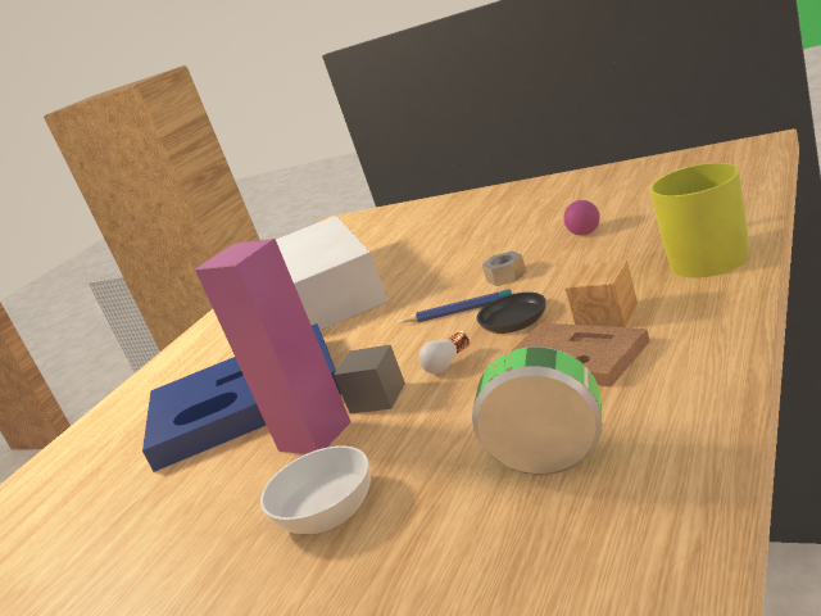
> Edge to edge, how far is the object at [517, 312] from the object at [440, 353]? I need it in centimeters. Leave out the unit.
2.9
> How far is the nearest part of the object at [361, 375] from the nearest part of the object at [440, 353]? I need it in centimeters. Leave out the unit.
1.8
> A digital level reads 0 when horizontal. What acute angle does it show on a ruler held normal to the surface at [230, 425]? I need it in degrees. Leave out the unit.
0
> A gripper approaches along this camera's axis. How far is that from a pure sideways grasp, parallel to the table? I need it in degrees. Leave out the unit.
22
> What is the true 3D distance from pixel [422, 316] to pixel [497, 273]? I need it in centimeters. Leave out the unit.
9.3
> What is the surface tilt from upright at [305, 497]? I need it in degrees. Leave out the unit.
90
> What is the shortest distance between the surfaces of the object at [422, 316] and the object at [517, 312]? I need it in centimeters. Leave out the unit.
0.9
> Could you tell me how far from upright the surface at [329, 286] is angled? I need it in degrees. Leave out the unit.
0
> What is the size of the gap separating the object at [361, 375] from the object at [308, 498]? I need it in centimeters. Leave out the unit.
8.5
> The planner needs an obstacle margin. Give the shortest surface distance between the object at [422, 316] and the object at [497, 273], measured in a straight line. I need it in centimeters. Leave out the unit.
3.6
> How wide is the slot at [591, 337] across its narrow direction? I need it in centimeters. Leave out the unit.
1.4
